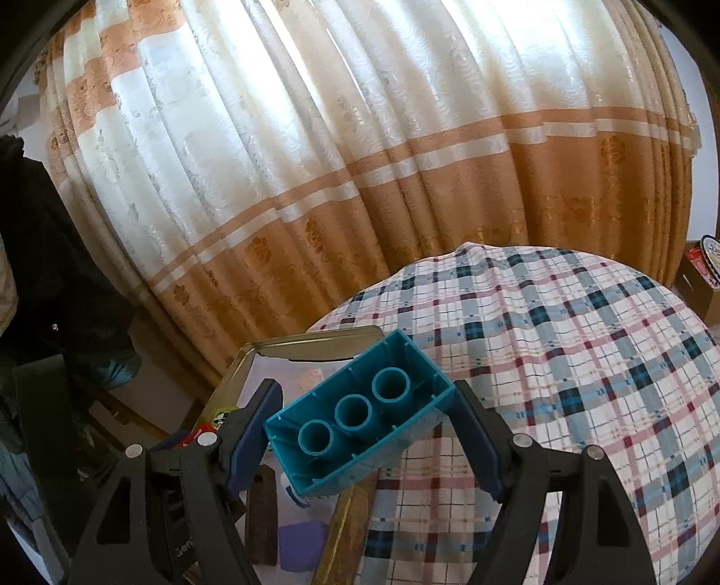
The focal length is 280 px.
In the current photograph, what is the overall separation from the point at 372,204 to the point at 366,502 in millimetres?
527

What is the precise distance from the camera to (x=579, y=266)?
0.881ft

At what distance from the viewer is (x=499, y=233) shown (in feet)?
1.623

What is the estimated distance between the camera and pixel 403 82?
0.361 m

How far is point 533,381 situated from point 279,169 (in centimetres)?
57.7

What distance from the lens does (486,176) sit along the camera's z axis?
433 millimetres

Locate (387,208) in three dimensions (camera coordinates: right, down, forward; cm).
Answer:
(5.1, -21.0, 54.1)

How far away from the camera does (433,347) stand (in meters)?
0.291

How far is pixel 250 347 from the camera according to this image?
0.338 meters

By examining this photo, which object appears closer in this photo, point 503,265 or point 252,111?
point 503,265

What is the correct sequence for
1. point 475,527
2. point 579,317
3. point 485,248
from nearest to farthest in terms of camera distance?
1. point 475,527
2. point 579,317
3. point 485,248

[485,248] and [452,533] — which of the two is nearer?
[452,533]

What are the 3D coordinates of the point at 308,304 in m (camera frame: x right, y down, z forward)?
(-0.162, -0.016, 0.811)

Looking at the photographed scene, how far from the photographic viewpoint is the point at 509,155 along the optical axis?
1.259 feet

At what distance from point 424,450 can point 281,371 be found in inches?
7.85

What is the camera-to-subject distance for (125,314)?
0.570 meters

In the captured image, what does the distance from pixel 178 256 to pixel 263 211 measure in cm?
37.2
